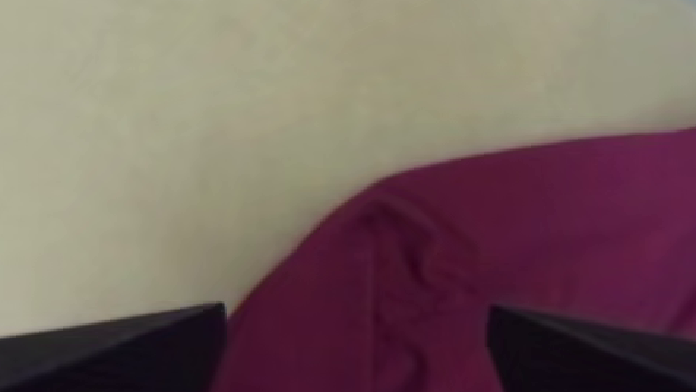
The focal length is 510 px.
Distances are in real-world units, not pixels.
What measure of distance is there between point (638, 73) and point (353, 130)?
10.19 inches

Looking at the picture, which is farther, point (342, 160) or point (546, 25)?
point (546, 25)

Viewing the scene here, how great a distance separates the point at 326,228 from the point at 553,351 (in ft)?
0.433

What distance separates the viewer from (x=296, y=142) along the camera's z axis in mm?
219

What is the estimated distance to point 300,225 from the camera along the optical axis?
20.9 cm

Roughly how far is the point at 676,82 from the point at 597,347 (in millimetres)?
407

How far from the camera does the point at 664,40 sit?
0.380 m

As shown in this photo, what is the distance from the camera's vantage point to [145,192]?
0.189 metres

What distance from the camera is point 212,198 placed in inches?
7.80

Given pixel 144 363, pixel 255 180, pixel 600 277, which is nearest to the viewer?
pixel 144 363

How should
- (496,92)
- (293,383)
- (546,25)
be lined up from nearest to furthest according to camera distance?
(293,383), (496,92), (546,25)

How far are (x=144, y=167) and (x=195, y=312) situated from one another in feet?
0.381

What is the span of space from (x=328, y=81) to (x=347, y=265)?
8.9 cm

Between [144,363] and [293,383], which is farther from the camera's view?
[293,383]

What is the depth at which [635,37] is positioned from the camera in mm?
356

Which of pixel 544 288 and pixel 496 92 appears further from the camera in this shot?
pixel 496 92

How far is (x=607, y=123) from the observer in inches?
12.00

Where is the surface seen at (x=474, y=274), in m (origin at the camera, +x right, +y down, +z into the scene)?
(0.054, 0.034, 0.211)

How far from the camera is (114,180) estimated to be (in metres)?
0.185

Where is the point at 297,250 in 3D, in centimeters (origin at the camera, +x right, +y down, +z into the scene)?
(-2.0, 2.2, 19.9)

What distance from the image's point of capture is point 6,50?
179 mm

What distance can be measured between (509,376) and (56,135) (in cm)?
18.5

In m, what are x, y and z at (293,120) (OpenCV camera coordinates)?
(-0.024, -0.033, 0.221)
